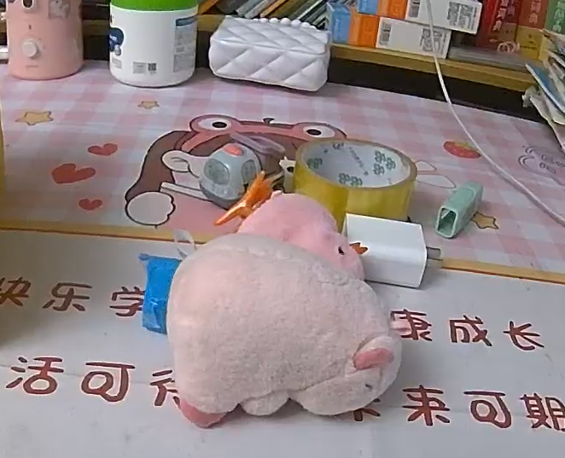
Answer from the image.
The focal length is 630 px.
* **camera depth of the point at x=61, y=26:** 65 cm.
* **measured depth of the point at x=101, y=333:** 34 cm.
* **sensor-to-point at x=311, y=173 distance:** 44 cm.
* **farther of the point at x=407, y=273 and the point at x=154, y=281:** The point at x=407, y=273.
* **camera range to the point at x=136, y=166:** 51 cm.
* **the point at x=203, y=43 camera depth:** 71 cm.
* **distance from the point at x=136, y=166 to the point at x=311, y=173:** 15 cm.
